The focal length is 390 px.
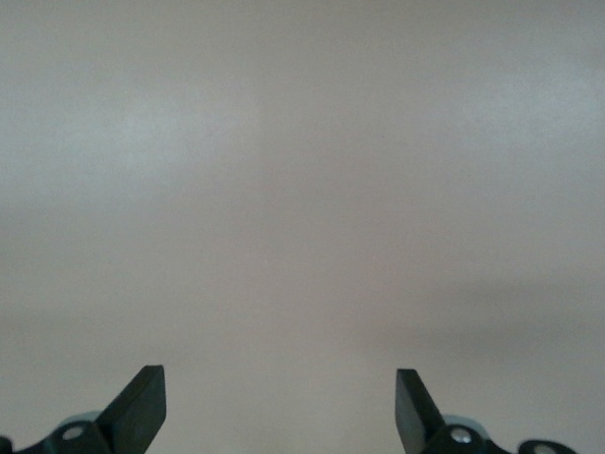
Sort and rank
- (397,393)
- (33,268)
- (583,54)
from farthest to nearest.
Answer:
1. (33,268)
2. (583,54)
3. (397,393)

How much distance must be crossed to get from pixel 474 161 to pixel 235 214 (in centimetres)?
34.6

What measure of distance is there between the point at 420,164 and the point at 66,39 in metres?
0.528

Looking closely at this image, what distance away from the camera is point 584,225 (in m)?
0.544

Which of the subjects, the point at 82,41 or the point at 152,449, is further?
the point at 152,449

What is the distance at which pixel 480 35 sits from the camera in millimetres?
527

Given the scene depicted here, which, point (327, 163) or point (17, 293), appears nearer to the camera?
point (327, 163)

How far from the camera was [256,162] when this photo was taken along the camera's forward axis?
0.563m

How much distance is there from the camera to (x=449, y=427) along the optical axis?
0.108 meters

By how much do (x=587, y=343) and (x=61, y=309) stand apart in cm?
78.8

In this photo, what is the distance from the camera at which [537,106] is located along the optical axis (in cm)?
53.2

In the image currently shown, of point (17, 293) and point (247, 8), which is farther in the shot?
point (17, 293)

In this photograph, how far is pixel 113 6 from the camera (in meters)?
0.551

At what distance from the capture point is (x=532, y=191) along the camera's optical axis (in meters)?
0.544

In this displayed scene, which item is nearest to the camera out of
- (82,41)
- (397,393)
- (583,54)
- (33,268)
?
(397,393)

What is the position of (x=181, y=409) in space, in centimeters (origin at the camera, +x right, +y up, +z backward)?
(-18.9, -28.5, -61.0)

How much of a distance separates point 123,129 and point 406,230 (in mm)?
430

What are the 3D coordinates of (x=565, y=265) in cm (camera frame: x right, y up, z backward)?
(37.7, -5.5, -55.1)

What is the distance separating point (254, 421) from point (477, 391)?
1.125 feet

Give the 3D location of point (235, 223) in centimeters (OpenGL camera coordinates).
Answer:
(-9.7, 0.5, -57.4)

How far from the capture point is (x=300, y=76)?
54.7cm

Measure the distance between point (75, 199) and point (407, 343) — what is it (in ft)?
1.755

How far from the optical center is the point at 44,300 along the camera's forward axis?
1.976ft
